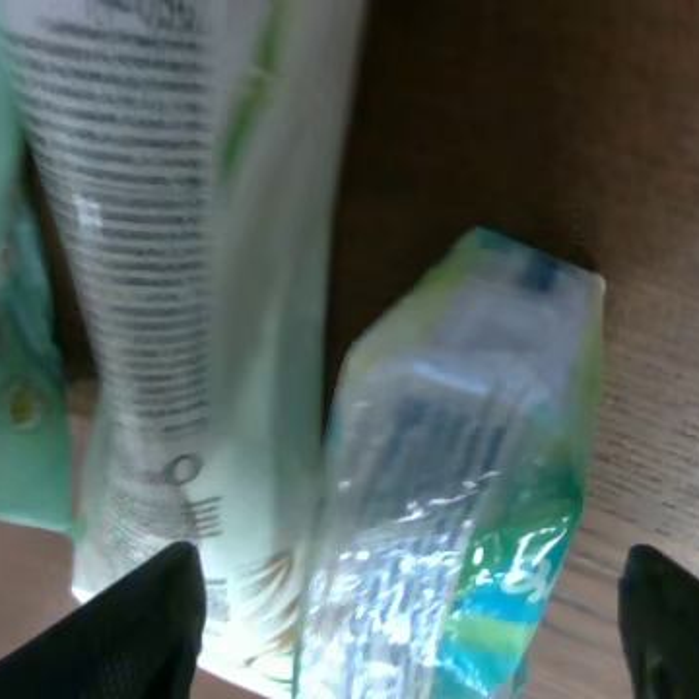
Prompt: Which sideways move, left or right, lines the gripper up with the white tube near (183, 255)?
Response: left

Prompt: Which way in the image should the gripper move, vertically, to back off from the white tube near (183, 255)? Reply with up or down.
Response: down

